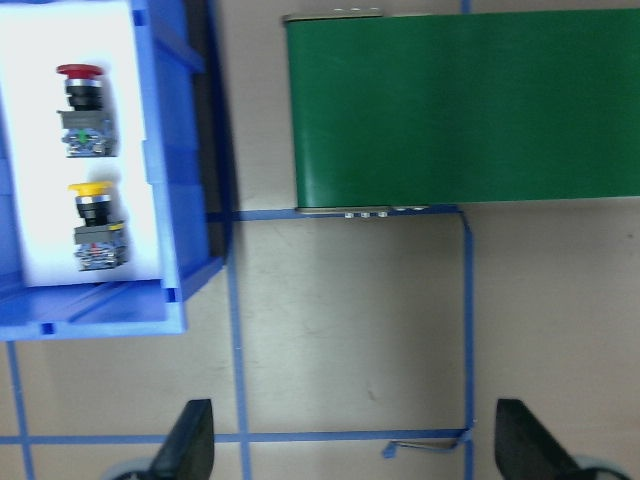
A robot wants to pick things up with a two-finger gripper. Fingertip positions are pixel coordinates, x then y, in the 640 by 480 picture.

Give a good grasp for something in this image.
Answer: [[75, 224], [132, 224]]

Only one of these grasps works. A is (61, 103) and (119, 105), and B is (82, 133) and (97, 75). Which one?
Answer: A

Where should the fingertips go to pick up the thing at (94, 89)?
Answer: [[52, 105], [132, 125]]

